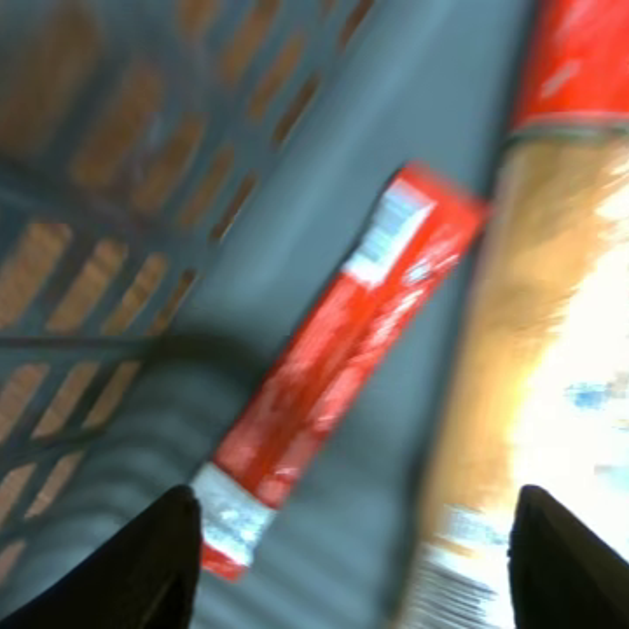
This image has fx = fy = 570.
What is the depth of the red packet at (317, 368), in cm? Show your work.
Real span ≈ 2.8 cm
Opposite edges: (287, 349), (356, 394)
Span in pixels = √((356 − 287)² + (394 − 349)²) = 82 px
Depth = focal length × real span / span in pixels = 570 × 2.8 / 82 = 19.5 cm
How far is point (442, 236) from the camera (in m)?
0.190
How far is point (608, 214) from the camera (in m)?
0.166
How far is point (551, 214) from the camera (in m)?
0.168
